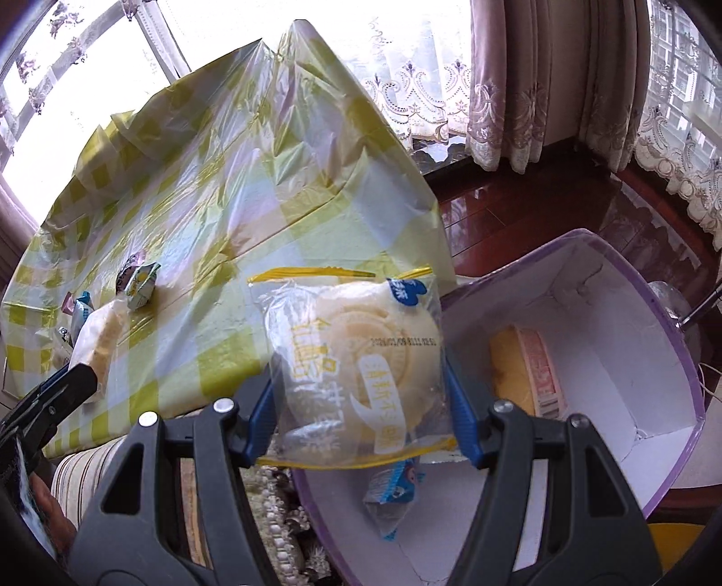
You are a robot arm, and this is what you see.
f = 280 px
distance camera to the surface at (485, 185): 1.091 meters
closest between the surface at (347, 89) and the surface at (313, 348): the surface at (313, 348)
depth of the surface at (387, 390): 0.092 meters
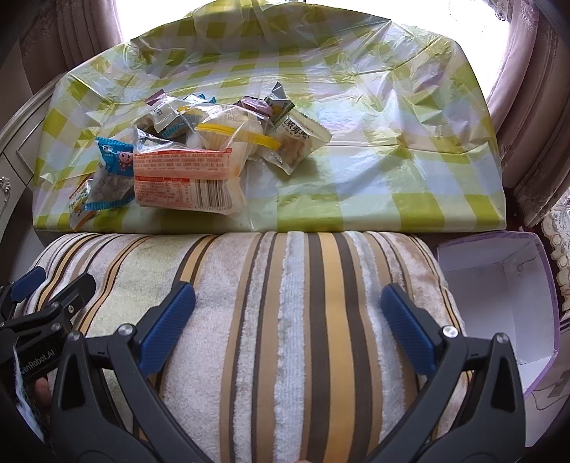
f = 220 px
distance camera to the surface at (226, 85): 0.351 meters
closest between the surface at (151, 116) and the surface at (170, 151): the surface at (170, 151)
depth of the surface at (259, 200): 0.194 meters
